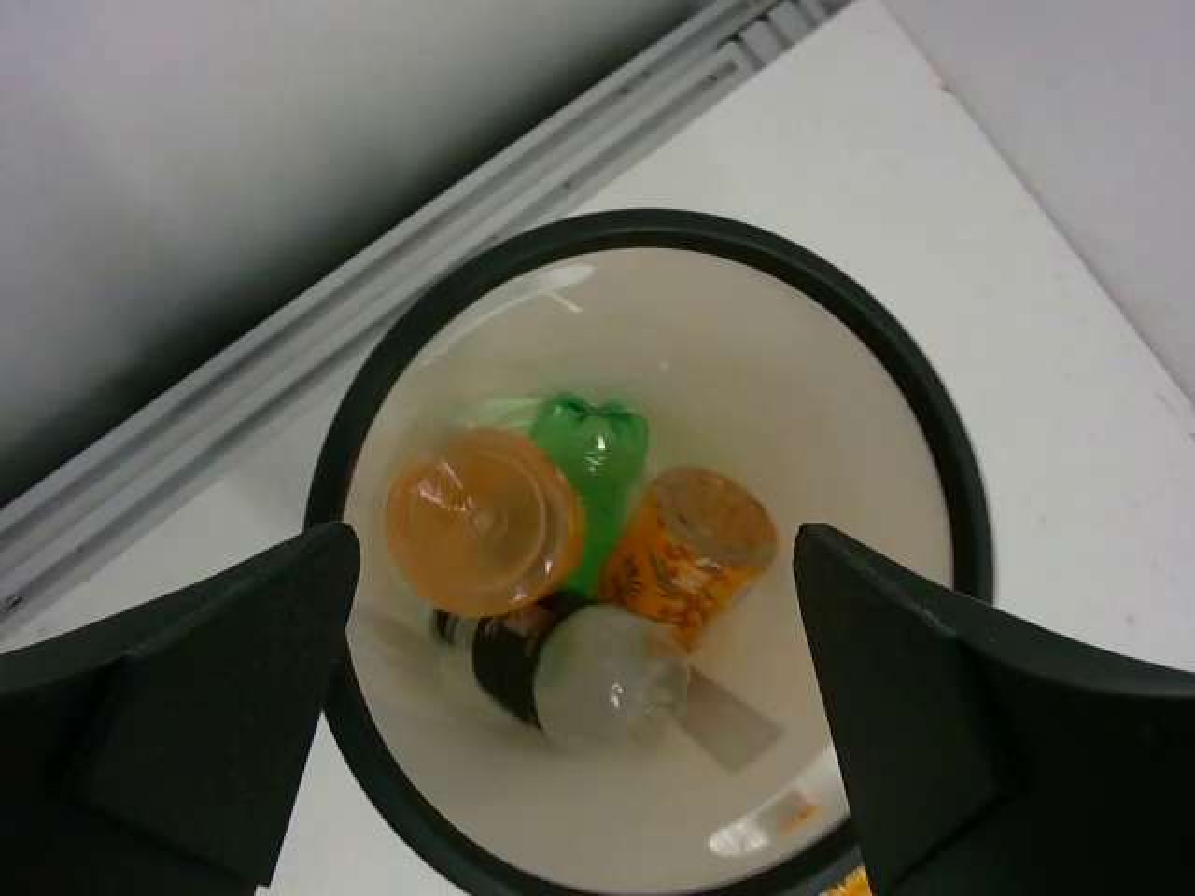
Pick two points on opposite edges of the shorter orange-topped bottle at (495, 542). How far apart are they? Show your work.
Real span ≈ 6.0 cm
Endpoints: (428, 449), (536, 599)
Apparent span = √((536 - 428)² + (599 - 449)²) = 185 px
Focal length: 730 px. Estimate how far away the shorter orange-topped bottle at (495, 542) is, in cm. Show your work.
Depth = focal length · real span / apparent span = 730 · 6.0 / 185 = 23.7 cm
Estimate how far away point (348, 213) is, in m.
0.499
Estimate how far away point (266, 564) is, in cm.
11.8
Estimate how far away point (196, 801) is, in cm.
9.3
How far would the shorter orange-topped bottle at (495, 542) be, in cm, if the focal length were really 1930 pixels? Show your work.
Depth = focal length · real span / apparent span = 1930 · 6.0 / 185 = 62.6 cm
